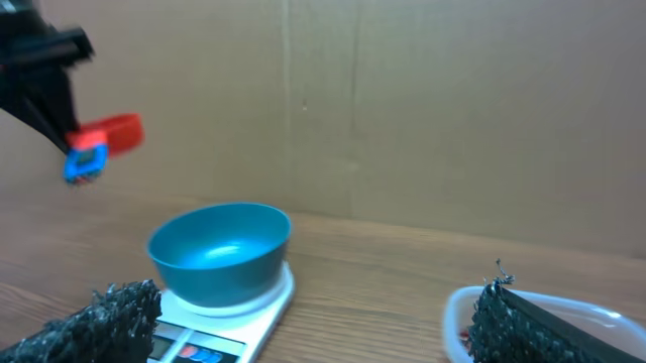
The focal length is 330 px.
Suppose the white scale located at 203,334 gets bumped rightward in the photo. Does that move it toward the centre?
yes
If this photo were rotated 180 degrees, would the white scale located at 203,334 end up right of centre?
yes
